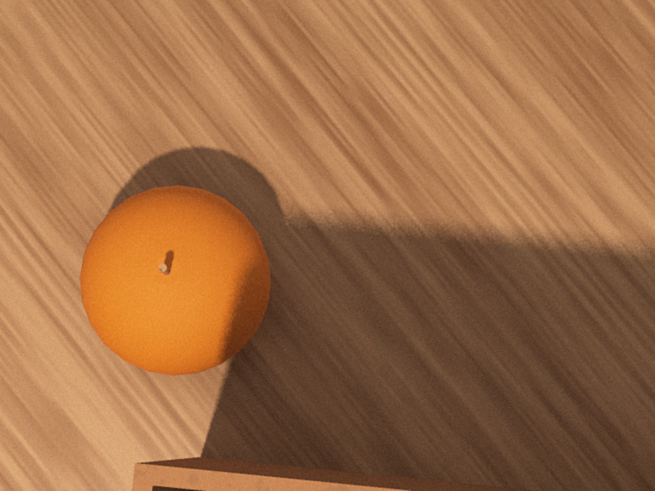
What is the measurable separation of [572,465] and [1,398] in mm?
194

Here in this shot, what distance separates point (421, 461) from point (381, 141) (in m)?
0.110

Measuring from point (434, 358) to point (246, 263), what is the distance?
0.082m

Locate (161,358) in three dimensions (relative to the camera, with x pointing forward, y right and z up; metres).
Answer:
(0.505, -0.052, -0.035)

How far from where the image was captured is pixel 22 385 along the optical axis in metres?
0.548

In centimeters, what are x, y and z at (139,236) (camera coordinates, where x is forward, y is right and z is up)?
(49.9, -5.8, 0.3)

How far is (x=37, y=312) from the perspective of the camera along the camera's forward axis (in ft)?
1.809

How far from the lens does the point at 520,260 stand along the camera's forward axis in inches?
21.71

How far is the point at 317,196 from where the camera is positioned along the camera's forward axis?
55.5cm

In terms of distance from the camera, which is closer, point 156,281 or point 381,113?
point 156,281

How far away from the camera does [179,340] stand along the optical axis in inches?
19.68

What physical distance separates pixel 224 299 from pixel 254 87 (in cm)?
9.4

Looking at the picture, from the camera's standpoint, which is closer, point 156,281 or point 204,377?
point 156,281

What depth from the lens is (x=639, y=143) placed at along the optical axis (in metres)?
0.556

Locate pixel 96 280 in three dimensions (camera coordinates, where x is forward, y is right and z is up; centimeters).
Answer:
(50.4, -7.2, -1.1)

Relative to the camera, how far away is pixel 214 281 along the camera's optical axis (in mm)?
498

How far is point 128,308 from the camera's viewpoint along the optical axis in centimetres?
49.8

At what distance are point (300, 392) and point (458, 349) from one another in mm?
55

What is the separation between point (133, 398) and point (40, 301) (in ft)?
0.151

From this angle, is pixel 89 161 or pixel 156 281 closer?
pixel 156 281

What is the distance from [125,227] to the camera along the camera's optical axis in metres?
0.503
